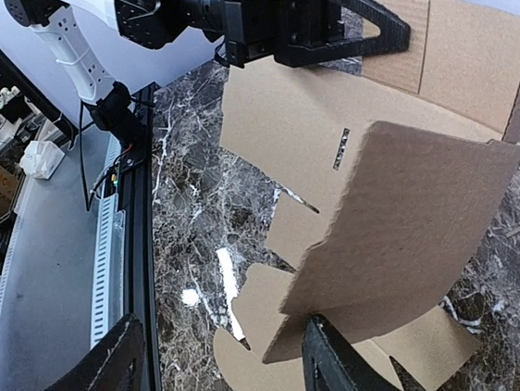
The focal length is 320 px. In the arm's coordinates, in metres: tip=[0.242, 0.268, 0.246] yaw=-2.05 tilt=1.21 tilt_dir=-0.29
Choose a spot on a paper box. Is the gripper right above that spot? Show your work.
Paper box: pixel (341, 141)
Spot straight below the gripper: (334, 367)
Gap right in the picture ≈ 0.054 m
Gap up in the picture ≈ 0.126 m
Picture right, in the arm's axes = (cos(yaw), sin(yaw)) = (cos(-2.05), sin(-2.05)) = (-0.461, -0.887)
Picture up, in the arm's axes = (-sin(yaw), cos(yaw)) = (0.887, -0.461)
Move = gap right × picture right + gap up × picture up = 0.054 × (-0.461, -0.887) + 0.126 × (0.887, -0.461) = (0.087, -0.106) m
Goal = tip + move = (0.242, 0.268) + (0.087, -0.106) = (0.329, 0.162) m
Length of the move = √(0.087² + (-0.106)²) = 0.137 m
Lined up (within 0.02 m)? 0.137 ≥ 0.02, so no
